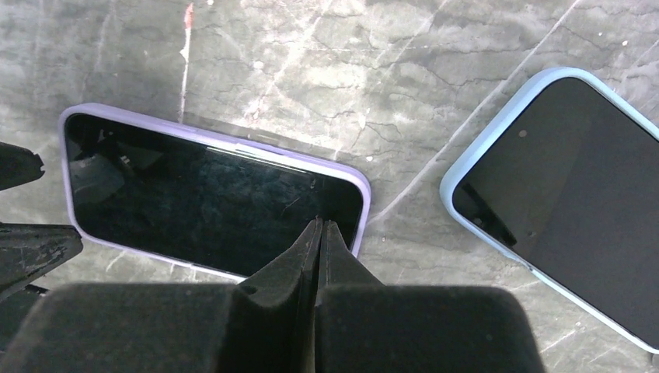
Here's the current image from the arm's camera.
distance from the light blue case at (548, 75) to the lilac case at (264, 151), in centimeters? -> 12.0 cm
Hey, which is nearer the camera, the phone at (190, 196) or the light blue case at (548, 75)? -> the light blue case
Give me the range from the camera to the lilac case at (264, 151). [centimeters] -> 15.6 cm
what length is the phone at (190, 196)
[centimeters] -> 15.4 cm
